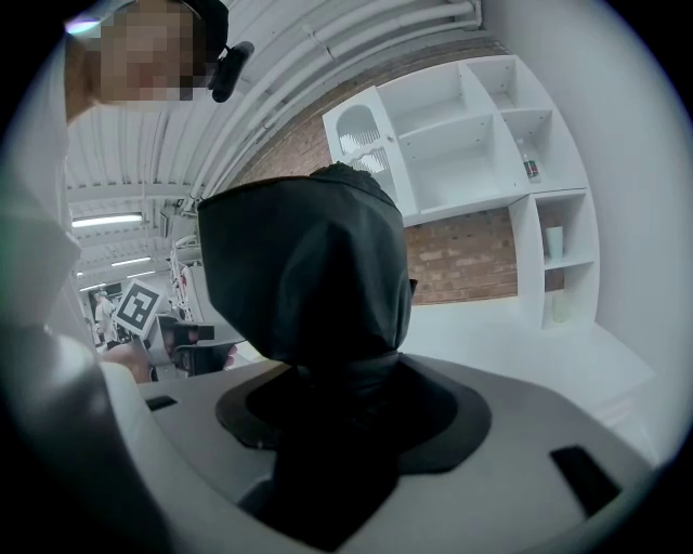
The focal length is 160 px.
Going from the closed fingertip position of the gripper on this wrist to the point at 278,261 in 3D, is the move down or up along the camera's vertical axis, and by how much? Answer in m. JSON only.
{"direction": "up", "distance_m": 0.059}

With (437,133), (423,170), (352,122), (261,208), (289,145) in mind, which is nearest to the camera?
(261,208)

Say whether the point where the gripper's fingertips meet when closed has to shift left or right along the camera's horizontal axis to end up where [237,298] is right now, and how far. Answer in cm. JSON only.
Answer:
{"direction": "left", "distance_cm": 4.7}

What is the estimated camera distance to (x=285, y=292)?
0.069m

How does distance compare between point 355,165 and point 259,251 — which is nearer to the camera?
point 259,251

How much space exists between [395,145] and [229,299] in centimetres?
71.4

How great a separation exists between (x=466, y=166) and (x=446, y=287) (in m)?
0.623

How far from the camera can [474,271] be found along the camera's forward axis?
0.730 meters

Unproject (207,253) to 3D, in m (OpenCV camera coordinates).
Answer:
(-0.071, -0.010, 0.066)

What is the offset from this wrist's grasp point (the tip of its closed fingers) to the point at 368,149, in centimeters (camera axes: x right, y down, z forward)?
(8.2, -56.2, 46.9)

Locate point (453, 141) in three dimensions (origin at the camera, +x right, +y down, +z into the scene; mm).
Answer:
(451, -585, 531)

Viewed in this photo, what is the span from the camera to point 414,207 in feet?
1.766

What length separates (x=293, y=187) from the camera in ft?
0.215

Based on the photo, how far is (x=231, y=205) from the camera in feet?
0.203

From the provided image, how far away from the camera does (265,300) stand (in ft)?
0.225

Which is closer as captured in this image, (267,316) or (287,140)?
(267,316)

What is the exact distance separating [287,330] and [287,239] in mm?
42

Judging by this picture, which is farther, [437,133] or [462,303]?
[462,303]

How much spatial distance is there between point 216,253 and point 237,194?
0.030 metres

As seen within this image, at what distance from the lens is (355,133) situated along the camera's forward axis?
1.976 ft

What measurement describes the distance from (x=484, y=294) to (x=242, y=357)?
1426mm

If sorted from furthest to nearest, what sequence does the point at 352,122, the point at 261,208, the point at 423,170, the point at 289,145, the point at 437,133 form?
the point at 289,145
the point at 423,170
the point at 352,122
the point at 437,133
the point at 261,208

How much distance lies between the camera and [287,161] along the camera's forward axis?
3.974ft

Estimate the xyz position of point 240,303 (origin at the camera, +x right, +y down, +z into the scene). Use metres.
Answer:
(-0.052, 0.014, 0.070)

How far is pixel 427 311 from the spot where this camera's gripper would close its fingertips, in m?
0.840

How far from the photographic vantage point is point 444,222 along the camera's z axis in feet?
2.510

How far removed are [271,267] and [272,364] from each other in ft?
0.189
